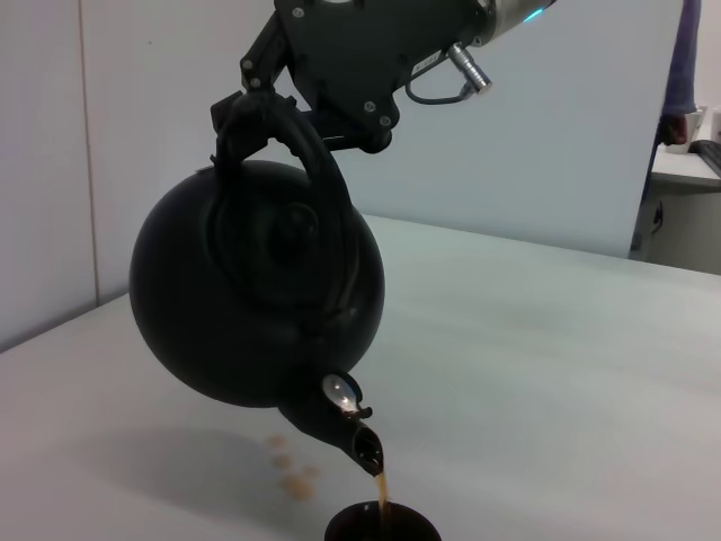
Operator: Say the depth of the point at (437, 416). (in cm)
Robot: 45.0 cm
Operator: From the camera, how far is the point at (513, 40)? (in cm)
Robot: 79.2 cm
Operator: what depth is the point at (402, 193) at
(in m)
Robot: 0.905 m
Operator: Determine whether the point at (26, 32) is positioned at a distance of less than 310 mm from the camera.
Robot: No
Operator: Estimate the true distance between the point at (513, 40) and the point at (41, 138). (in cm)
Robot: 52.9 cm
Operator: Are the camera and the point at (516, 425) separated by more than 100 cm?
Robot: No
